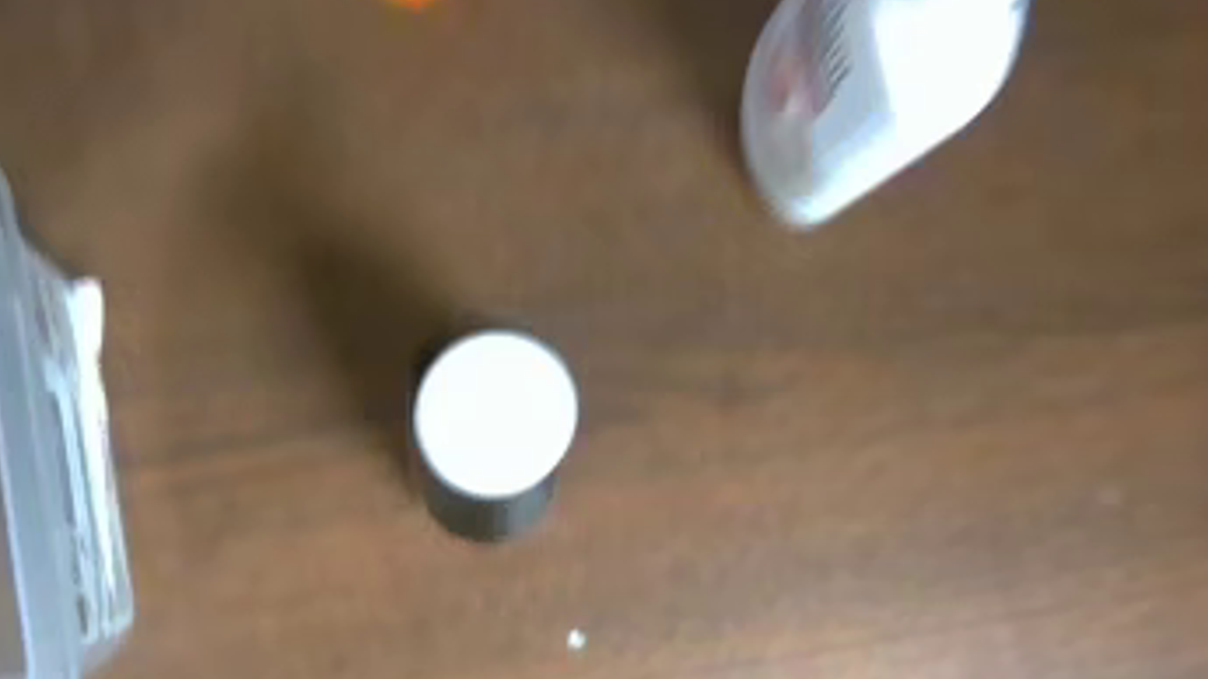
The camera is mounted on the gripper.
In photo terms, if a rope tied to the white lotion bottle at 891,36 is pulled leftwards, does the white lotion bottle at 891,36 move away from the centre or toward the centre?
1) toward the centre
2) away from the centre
1) toward the centre
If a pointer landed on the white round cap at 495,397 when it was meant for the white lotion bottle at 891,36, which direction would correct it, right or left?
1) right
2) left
1) right
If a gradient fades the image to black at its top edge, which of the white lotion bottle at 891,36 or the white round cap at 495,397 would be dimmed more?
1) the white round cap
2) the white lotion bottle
2) the white lotion bottle
